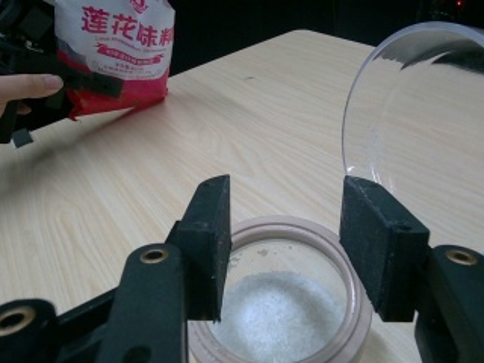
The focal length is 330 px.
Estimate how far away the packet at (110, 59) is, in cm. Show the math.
Actual size: about 12.0 cm
Edge pixels: (61, 59), (170, 59)
Size in pixels = 170 - 61 = 109 px
Depth = focal length * actual size / size in pixels = 330 * 12.0 / 109 = 36.3 cm
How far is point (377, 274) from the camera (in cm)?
7.8
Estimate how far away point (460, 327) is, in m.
0.054
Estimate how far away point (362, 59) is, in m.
0.522
